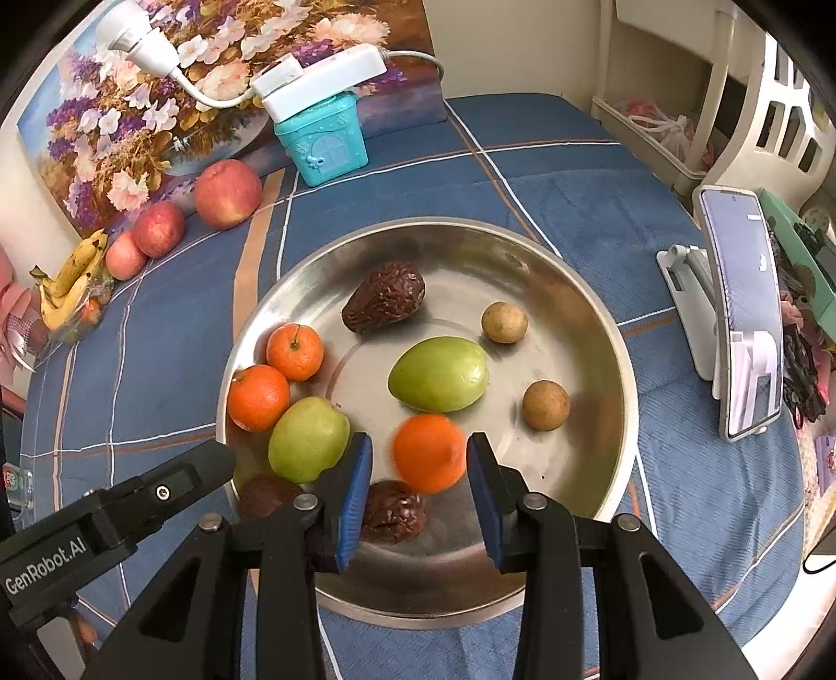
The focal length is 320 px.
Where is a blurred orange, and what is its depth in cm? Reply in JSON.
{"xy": [430, 453], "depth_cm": 14.2}
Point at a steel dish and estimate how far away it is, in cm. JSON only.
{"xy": [601, 335], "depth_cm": 14.9}
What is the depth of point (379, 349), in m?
0.198
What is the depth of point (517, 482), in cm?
9.1
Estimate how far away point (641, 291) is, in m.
0.183
